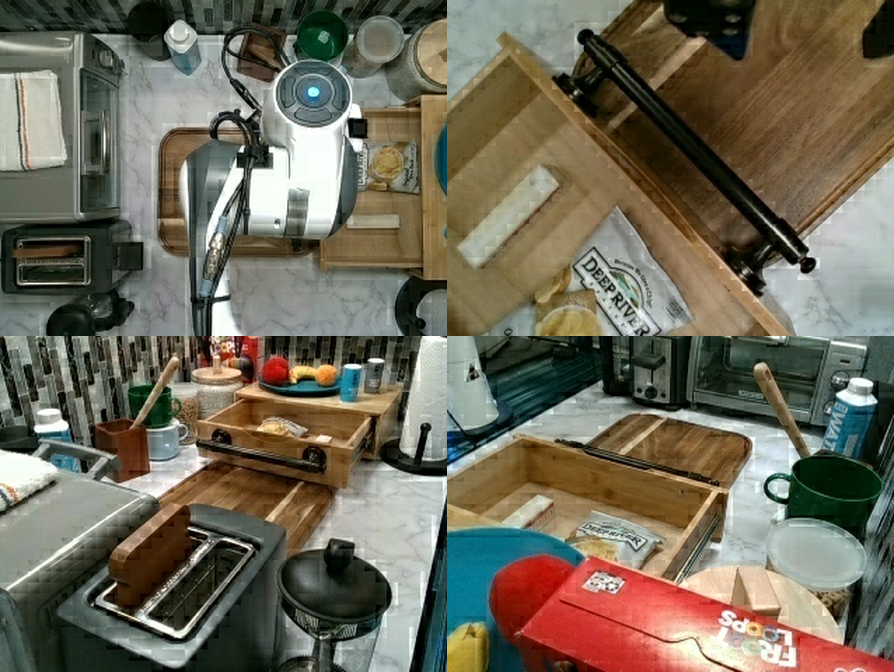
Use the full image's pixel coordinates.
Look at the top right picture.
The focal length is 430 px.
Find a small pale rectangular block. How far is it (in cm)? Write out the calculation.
Pixel: (507, 216)
Edges: (465, 259), (551, 172)
Span in pixels = √((551 - 465)² + (259 - 172)²) = 122 px
Actual span ≈ 11.8 cm
Distance from the camera = focal length · actual span / span in pixels = 430 · 11.8 / 122 = 41.6 cm
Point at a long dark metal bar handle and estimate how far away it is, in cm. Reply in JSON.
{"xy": [693, 150], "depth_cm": 38.4}
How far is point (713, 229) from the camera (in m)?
0.45
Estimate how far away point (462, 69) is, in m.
0.49
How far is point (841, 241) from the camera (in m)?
0.45
